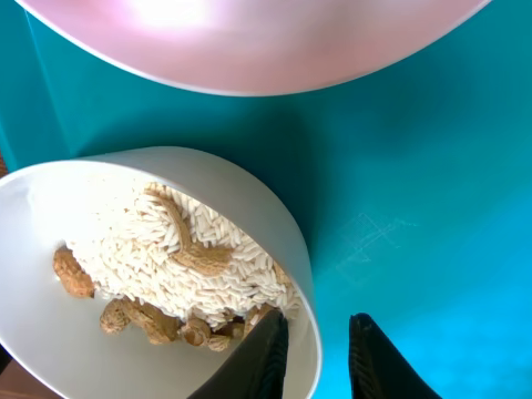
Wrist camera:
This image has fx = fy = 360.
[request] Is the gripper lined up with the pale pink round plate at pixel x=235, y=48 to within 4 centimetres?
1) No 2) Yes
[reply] 1
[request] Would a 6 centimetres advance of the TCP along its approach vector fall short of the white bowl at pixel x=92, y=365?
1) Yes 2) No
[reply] 2
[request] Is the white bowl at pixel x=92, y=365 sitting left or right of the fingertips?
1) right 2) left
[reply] 2
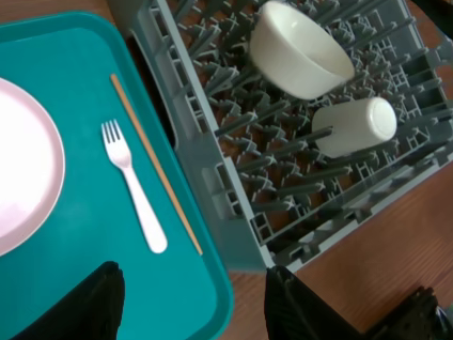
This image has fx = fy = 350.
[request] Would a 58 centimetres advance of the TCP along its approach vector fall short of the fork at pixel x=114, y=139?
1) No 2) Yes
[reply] 1
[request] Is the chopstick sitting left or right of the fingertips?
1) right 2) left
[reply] 2
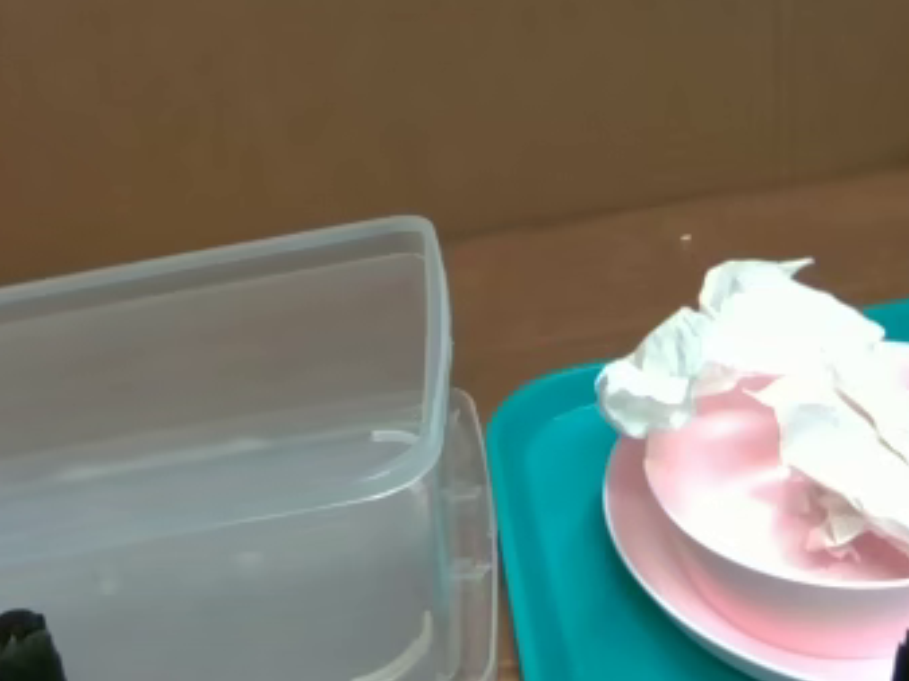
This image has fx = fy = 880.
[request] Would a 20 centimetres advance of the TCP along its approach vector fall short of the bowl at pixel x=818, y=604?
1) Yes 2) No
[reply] 2
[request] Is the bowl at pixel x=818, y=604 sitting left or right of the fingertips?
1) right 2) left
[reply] 1
